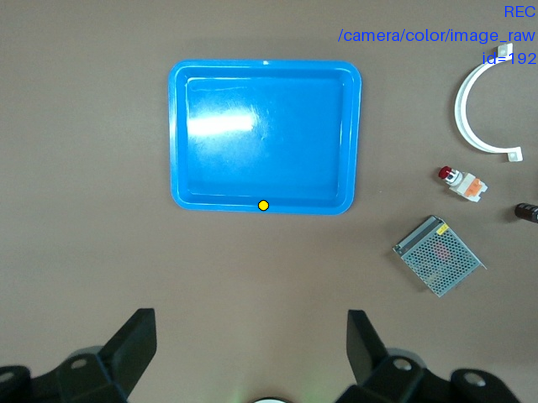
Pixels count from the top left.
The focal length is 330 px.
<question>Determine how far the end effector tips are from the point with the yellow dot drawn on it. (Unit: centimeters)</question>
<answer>44.6</answer>
